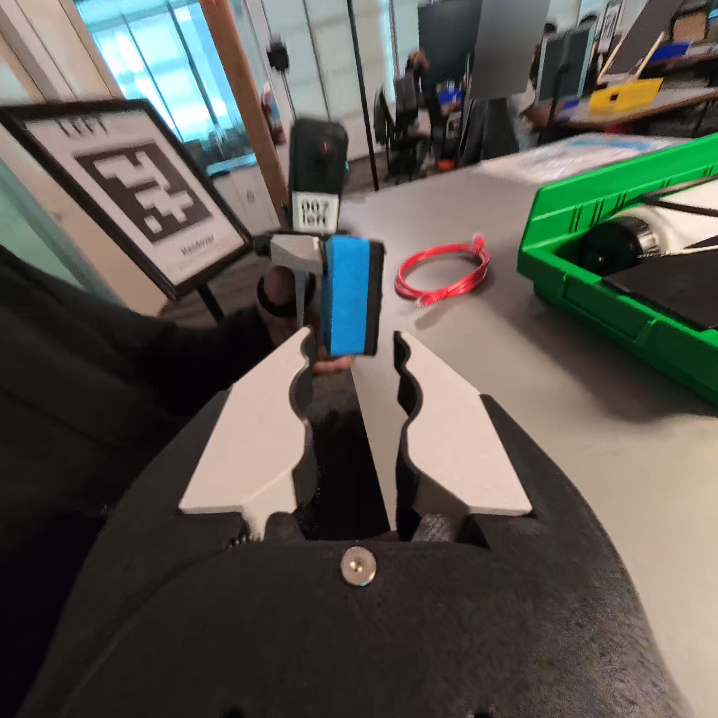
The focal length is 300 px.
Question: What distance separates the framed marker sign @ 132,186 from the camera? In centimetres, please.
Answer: 50.6 cm.

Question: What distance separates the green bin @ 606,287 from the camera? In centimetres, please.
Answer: 23.0 cm.

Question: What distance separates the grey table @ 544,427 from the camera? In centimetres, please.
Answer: 21.1 cm.

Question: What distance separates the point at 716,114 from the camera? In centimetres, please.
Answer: 327.2 cm.

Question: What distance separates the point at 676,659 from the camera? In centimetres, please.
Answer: 12.3 cm.

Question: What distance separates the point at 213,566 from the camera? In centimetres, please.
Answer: 5.0 cm.

